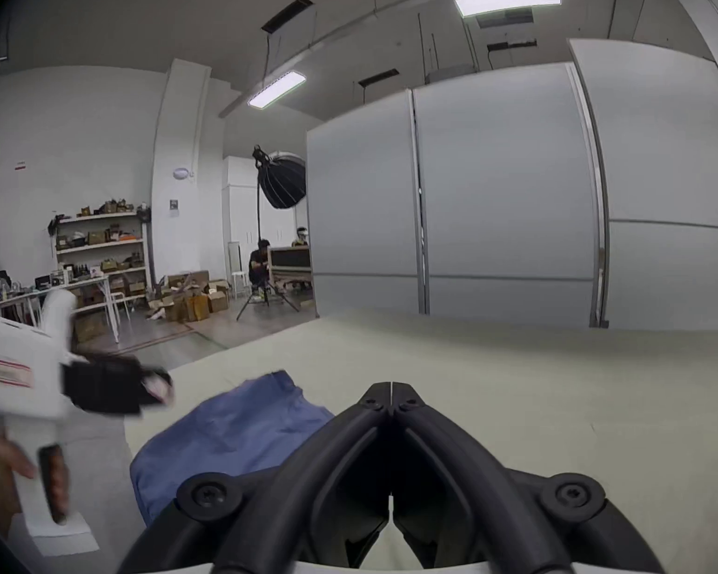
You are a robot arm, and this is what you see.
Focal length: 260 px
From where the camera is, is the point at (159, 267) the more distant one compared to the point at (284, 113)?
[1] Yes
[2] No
[2] No

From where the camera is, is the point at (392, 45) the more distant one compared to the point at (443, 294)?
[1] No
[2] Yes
[2] Yes

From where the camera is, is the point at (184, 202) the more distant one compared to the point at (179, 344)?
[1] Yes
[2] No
[1] Yes

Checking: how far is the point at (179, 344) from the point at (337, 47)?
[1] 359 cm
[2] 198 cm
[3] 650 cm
[3] 650 cm

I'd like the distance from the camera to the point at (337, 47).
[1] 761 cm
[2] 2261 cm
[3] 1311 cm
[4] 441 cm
[4] 441 cm

